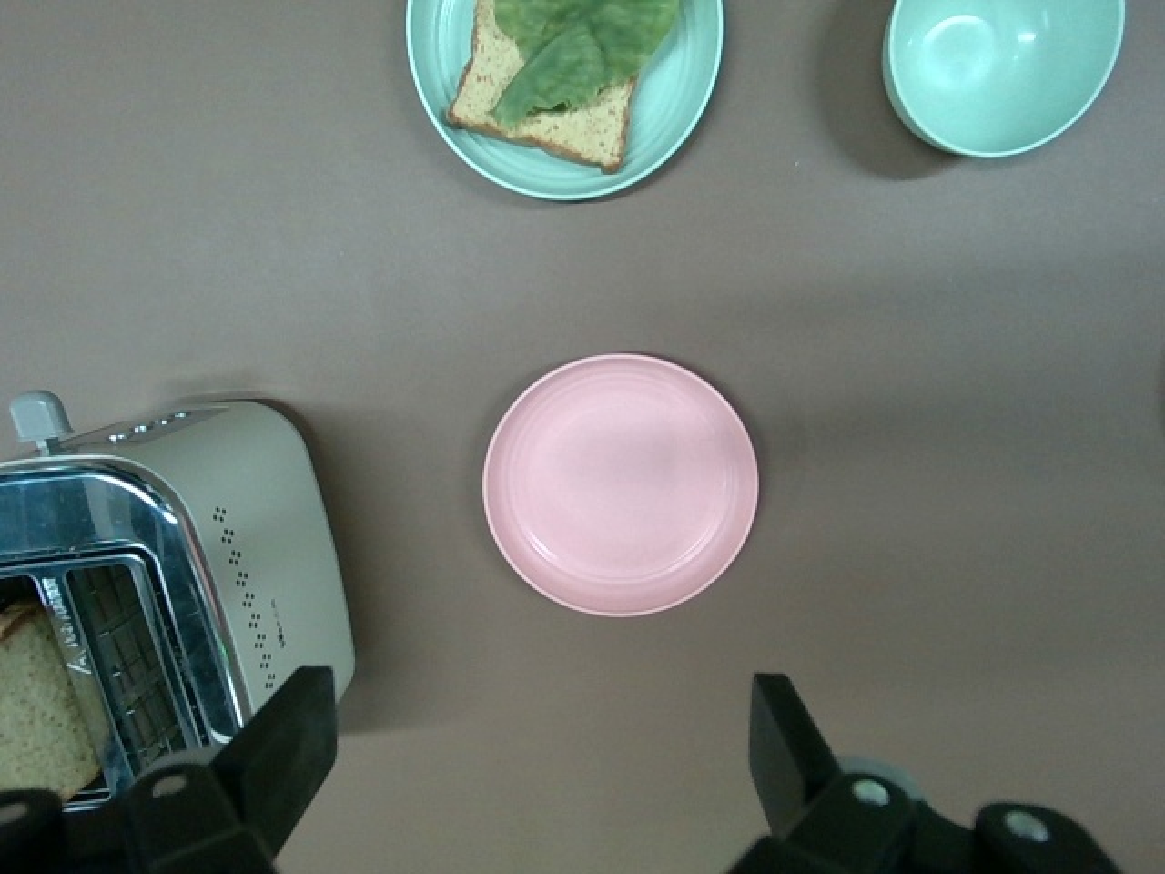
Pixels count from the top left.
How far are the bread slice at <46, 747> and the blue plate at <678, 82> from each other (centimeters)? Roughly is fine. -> Estimated: 54 centimeters.
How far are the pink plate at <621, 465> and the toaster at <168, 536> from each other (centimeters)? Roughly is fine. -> Estimated: 29 centimeters.
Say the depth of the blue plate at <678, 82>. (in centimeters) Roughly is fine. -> Its depth is about 45 centimeters.
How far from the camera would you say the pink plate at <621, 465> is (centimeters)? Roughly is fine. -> Somewhere near 52 centimeters.
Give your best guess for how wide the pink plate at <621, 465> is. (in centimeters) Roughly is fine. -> roughly 20 centimeters
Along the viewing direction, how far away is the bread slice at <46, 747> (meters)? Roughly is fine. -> Maybe 0.38 meters.
